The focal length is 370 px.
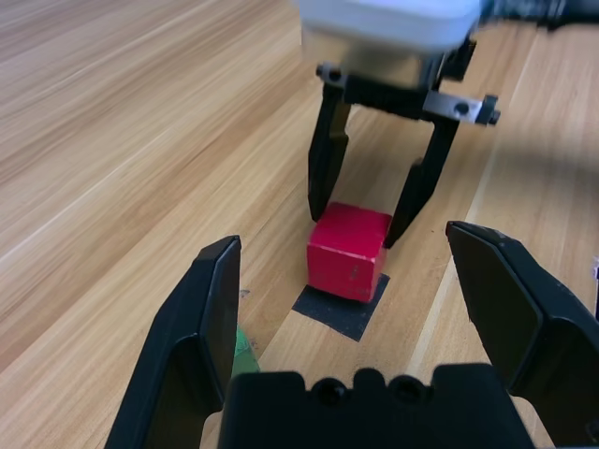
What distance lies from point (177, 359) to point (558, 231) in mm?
299

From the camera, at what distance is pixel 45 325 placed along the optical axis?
0.237 metres

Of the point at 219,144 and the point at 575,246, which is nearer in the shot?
the point at 575,246

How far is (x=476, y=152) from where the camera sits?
0.337 metres

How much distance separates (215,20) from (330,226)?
0.476m

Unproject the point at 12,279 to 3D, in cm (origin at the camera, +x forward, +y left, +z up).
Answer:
(26.2, 20.5, -3.7)

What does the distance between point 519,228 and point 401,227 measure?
0.435 ft

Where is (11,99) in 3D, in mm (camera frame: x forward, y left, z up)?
(422, 331, 148)

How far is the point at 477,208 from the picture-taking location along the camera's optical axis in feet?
0.969

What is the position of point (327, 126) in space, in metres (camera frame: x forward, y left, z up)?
(0.204, -0.015, 0.056)

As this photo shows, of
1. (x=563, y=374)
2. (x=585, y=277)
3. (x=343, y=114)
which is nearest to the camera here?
(x=563, y=374)

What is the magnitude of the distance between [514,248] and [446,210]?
0.682 feet

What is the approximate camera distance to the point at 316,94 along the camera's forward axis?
0.414 meters

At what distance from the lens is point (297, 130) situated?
374 millimetres

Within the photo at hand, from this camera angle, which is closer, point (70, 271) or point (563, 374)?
point (563, 374)

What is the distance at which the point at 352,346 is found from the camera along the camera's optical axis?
22.6 cm

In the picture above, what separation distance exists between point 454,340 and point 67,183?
340 mm

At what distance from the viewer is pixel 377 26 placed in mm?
109

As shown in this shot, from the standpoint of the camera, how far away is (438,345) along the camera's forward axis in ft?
0.736

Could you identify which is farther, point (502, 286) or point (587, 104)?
point (587, 104)

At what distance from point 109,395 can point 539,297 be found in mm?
218

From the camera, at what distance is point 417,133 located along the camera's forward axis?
1.187 ft

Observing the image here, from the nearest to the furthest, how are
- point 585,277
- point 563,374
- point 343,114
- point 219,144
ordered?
point 563,374 < point 343,114 < point 585,277 < point 219,144
